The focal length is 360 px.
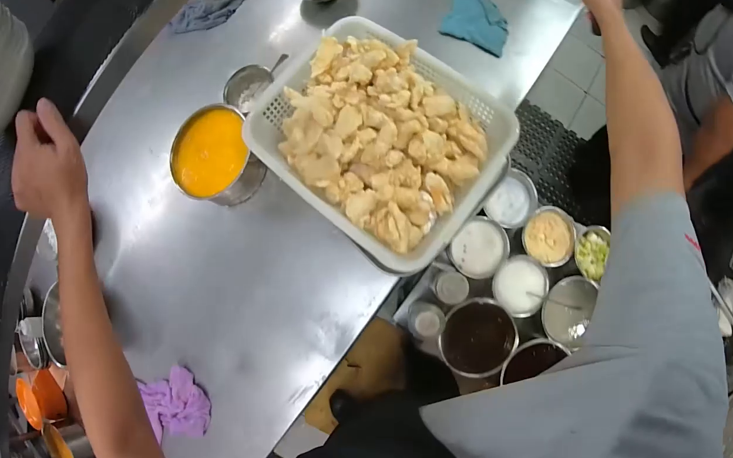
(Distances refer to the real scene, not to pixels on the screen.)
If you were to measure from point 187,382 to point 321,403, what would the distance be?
87.4 centimetres

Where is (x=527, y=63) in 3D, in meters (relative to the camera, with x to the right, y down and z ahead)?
(0.377, -0.396, 0.739)

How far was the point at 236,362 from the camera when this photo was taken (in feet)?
2.351

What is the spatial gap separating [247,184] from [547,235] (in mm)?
636

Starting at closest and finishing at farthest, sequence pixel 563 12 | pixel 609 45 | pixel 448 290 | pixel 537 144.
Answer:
pixel 609 45 < pixel 448 290 < pixel 563 12 < pixel 537 144

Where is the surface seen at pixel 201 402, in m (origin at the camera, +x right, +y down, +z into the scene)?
(-0.390, 0.400, 0.699)

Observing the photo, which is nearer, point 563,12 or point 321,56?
point 321,56

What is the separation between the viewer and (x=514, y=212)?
2.326ft

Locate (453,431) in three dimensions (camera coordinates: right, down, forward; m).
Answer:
(0.070, 0.185, 0.283)

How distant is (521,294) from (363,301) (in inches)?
12.63

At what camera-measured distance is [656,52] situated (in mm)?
1473

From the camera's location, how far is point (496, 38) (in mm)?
700

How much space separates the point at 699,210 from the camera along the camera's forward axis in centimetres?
89.3

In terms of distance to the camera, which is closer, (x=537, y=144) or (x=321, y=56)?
(x=321, y=56)

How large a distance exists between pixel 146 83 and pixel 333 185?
604mm

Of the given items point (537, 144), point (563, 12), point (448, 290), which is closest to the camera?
point (448, 290)

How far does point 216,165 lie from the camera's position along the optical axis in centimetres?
66.3

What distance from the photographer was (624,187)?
11.43 inches

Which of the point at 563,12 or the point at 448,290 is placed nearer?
the point at 448,290

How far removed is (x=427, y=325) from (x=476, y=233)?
225 millimetres

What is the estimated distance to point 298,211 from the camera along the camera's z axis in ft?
2.496

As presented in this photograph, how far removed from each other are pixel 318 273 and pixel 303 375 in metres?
0.221

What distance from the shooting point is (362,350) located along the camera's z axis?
1518 millimetres
